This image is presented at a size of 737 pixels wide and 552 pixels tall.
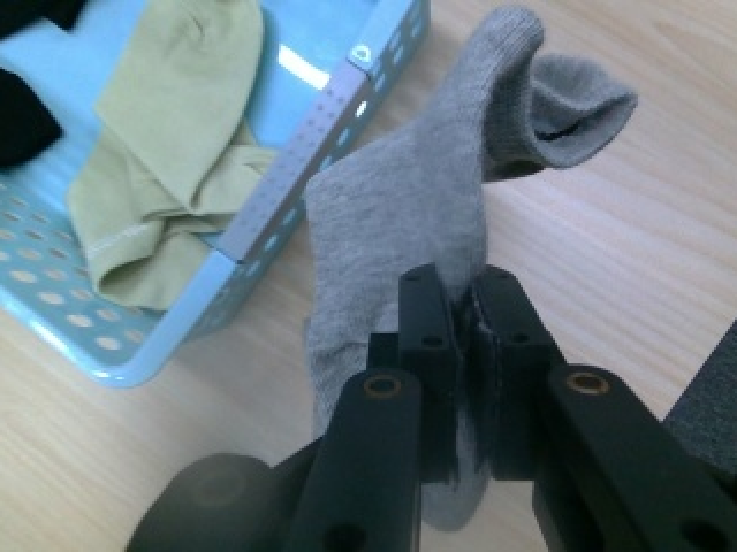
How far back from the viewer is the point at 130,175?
26.9 centimetres

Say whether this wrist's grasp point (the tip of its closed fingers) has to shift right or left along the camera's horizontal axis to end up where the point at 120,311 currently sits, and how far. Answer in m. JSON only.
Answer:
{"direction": "left", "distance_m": 0.126}

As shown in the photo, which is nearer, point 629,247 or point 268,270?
point 629,247

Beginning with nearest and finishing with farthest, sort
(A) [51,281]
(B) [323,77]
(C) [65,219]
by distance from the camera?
(A) [51,281]
(B) [323,77]
(C) [65,219]

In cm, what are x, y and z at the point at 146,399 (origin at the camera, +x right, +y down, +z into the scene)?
(-11.9, 6.7, 28.0)

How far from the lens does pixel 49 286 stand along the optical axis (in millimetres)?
215

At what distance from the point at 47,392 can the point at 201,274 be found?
0.173 m

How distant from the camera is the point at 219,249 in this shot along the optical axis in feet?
0.593

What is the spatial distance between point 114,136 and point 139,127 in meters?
0.021

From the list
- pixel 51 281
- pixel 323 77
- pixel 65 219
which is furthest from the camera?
pixel 65 219

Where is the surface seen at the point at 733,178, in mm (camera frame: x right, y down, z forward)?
(173, -46, 222)

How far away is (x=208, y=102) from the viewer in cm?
25.5

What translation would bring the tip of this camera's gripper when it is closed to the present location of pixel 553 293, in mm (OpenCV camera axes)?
(73, 2, 128)

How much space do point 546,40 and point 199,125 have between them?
17.6cm

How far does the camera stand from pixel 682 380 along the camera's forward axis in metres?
0.227

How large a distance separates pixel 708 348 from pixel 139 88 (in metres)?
0.312

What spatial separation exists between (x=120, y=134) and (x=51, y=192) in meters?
0.057

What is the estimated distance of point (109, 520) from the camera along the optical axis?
0.939 feet

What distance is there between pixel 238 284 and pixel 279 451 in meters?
0.095

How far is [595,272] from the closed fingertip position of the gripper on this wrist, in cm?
15.5

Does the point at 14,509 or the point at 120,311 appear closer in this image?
the point at 120,311

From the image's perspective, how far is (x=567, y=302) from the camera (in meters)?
0.238

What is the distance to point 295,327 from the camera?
26.3cm

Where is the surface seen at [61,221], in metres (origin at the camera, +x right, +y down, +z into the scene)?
(-0.160, -0.028, 0.274)

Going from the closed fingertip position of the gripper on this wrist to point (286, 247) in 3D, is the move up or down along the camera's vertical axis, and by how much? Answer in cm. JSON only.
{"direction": "up", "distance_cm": 2.1}

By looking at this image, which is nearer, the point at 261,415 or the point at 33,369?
the point at 261,415

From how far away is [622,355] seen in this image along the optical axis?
0.233 meters
